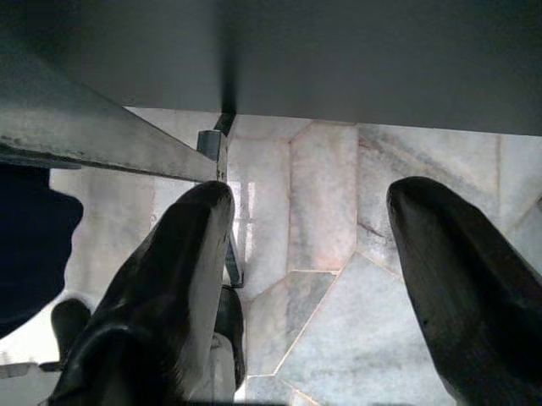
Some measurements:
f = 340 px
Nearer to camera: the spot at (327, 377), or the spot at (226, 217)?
spot at (226, 217)
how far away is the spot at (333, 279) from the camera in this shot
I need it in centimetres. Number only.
65.4
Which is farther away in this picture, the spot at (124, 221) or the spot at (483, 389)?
spot at (124, 221)
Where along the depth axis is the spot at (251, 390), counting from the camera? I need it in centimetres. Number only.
63.8
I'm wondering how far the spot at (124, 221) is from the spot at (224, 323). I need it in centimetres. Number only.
27.5
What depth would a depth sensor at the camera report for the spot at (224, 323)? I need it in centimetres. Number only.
58.8
